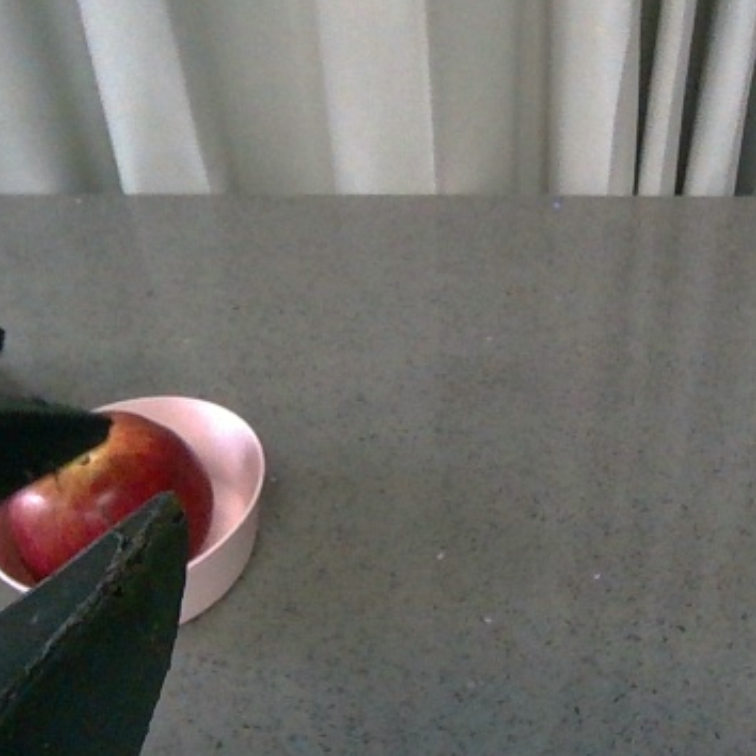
**camera to the bowl seen at (227,449) distance pls
Measure in cm.**
40.7 cm

**How far forward is the apple, measured from the fingertips along where the gripper points, in cm?**
17.2 cm

**Figure out whether the bowl seen at (227,449) lies left or right of the hand.**
left

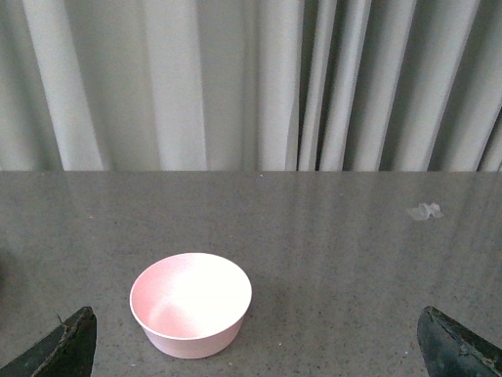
**camera to the bowl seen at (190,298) distance pls
Measure in cm.**
43.9 cm

**Figure out whether the bowl lies left or right of the hand.**
left

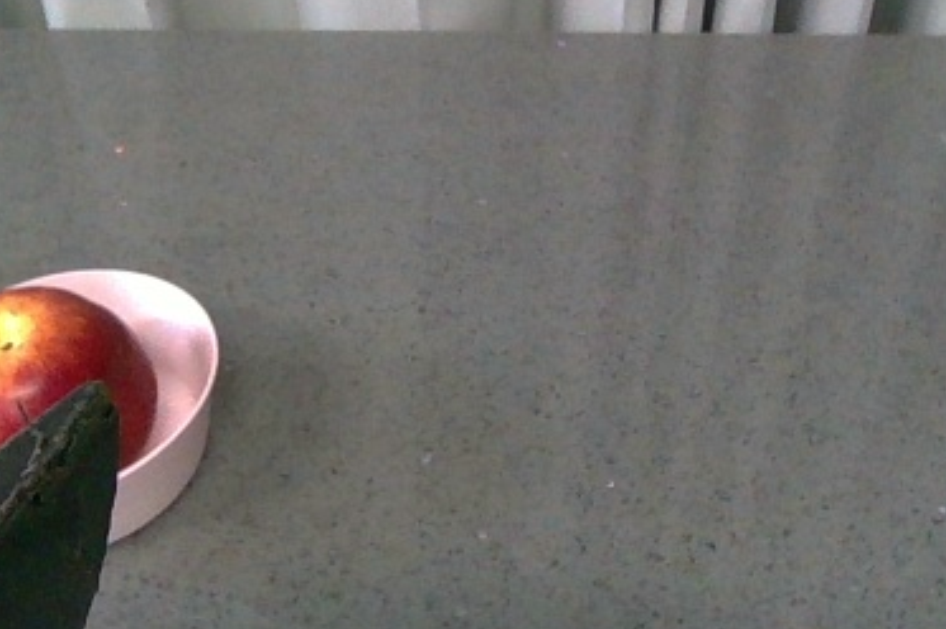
**camera to the bowl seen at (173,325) distance pls
Measure in cm.**
41.0 cm

**Figure out whether the apple lies left or right of the hand.**
left

